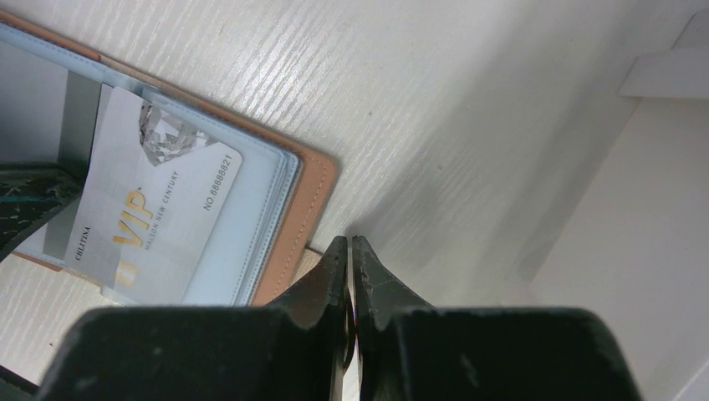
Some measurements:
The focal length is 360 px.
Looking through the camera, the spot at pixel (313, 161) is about 0.14 meters away.
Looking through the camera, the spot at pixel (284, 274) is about 0.16 meters away.
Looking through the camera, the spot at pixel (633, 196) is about 0.11 meters away.
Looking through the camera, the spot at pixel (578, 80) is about 0.13 meters away.
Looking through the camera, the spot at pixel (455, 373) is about 0.03 meters away.
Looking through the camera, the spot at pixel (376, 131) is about 0.14 meters away.
